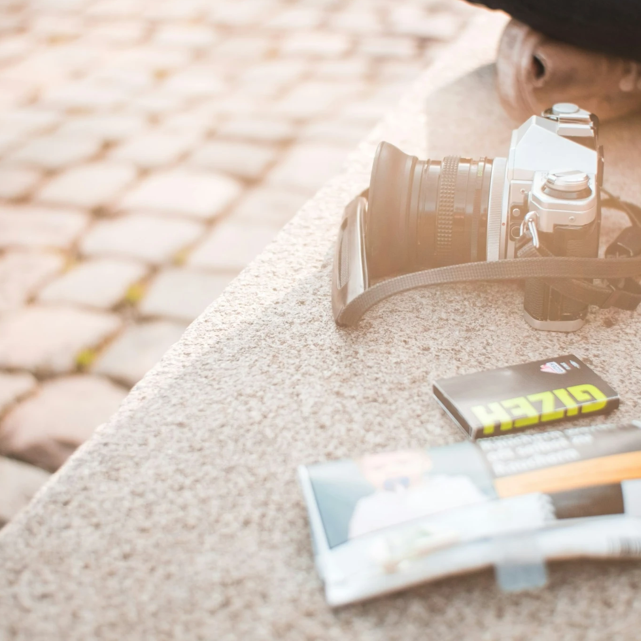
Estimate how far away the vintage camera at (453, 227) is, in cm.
74.7
